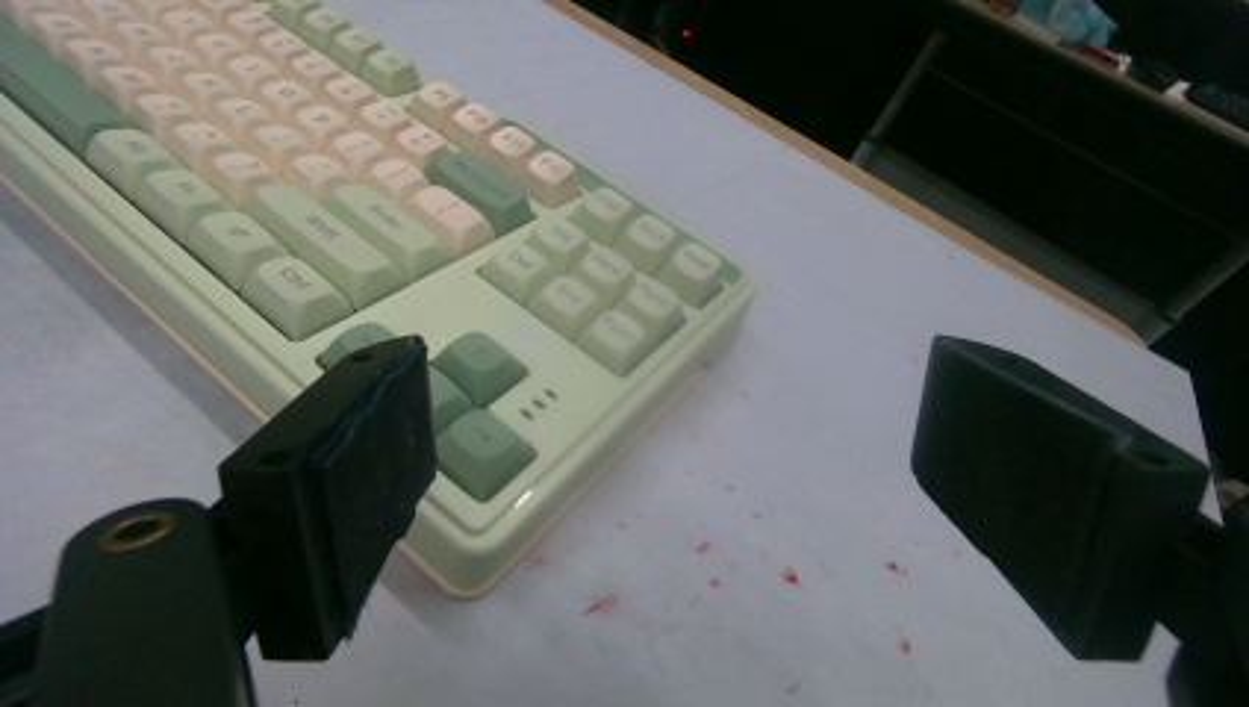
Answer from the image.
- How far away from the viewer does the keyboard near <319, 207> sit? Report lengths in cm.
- 19.0 cm
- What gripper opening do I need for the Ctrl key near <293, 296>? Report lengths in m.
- 0.022 m
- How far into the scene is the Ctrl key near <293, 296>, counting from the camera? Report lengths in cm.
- 16.2 cm
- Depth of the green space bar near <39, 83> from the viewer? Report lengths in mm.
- 190 mm
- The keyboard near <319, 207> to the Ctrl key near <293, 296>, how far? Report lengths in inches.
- 1.6 in
